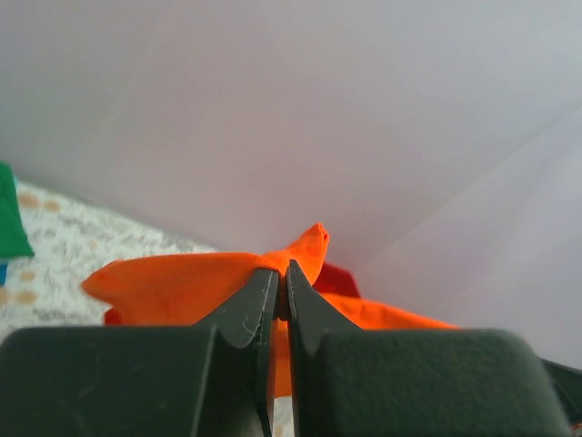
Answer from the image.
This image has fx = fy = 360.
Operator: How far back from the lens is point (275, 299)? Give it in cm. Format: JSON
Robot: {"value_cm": 9.6}
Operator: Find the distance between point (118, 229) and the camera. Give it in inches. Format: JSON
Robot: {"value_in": 29.5}
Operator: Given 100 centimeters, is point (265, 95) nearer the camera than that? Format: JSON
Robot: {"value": true}
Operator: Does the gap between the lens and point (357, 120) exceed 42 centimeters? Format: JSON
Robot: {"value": true}
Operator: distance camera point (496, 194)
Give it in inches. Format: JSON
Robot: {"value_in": 35.6}
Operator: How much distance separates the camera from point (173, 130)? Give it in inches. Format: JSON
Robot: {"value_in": 26.7}
